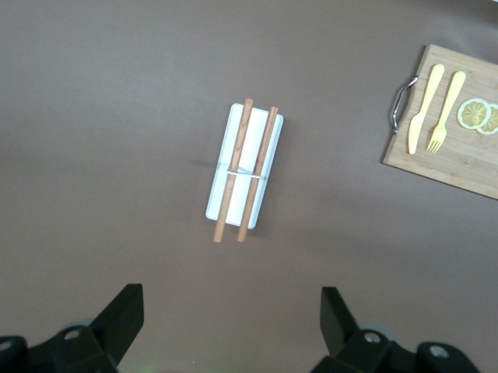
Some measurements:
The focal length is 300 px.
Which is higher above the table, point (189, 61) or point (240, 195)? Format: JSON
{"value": "point (240, 195)"}
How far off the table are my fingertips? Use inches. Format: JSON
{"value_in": 18.3}
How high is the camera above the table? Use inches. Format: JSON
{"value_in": 24.3}
